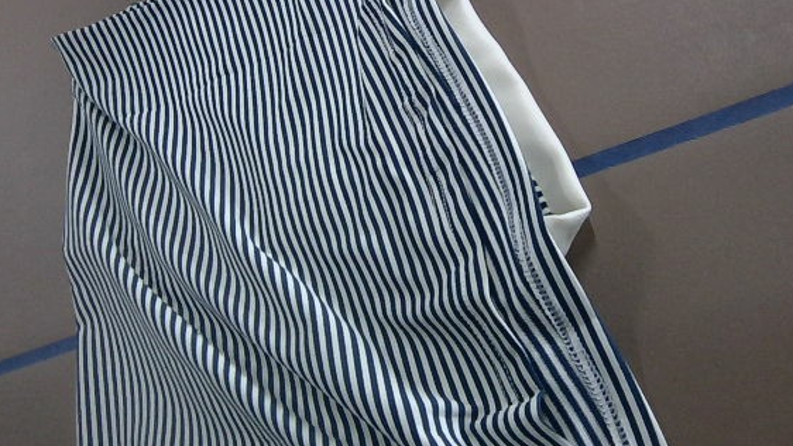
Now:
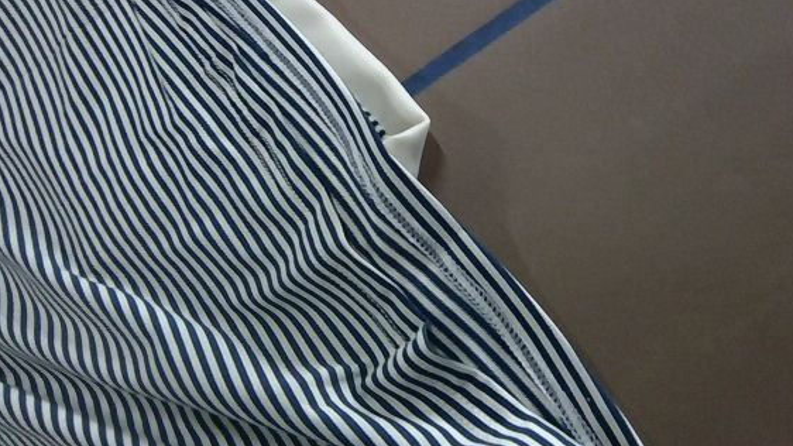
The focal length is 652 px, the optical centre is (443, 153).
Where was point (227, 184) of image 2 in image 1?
[398, 209]
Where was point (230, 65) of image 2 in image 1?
[425, 106]
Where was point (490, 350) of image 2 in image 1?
[593, 435]
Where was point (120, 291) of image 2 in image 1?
[289, 272]
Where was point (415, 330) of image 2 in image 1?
[530, 395]
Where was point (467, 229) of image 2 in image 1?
[600, 318]
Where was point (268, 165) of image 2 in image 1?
[437, 204]
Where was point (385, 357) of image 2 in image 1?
[497, 409]
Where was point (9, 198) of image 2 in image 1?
[219, 164]
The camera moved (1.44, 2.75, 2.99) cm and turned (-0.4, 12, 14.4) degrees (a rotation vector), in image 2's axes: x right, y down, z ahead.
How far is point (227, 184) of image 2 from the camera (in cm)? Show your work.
Same point in image 1: (398, 209)
Lens distortion: small
Corrected for the turn = (398, 209) rotated by (0.4, -12, -14.4) degrees = (274, 234)
Shift in y = 234 − 184 = 50 px
Pixels from centre = 234 − 153 = 81 px
Depth = (focal length × move down − pixels from centre × move ahead) / shift = (652 × 2.75 − 81 × 2.99) / 50 = (1793 − 242.19) / 50 = 1550.81 / 50 = 31.0 cm
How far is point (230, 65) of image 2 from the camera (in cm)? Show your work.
Same point in image 1: (425, 106)
Lens distortion: small
Corrected for the turn = (425, 106) rotated by (0.4, -12, -14.4) degrees = (275, 124)
Shift in y = 124 − 65 = 59 px
Pixels from centre = 124 − 153 = -29 px
Depth = (focal length × move down − pixels from centre × move ahead) / shift = (652 × 2.75 − (-29) × 2.99) / 59 = (1793 − (-86.71)) / 59 = 1879.71 / 59 = 31.9 cm
